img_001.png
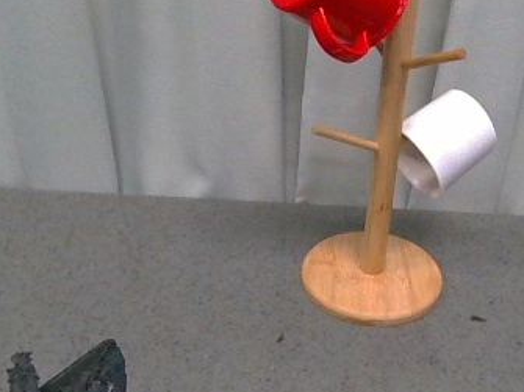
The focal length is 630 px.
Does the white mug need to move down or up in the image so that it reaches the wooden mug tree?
down

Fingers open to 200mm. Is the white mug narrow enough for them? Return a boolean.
true

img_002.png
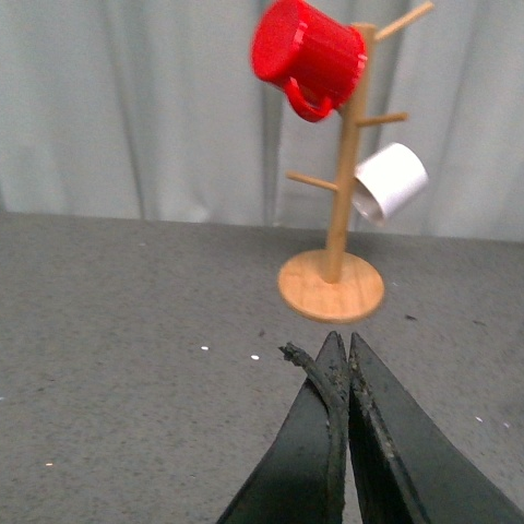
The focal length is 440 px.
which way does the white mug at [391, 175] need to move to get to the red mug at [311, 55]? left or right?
left

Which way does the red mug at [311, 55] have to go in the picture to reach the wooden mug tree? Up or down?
down

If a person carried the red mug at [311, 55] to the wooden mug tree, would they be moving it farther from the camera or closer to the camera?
farther

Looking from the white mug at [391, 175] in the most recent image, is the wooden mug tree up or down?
down

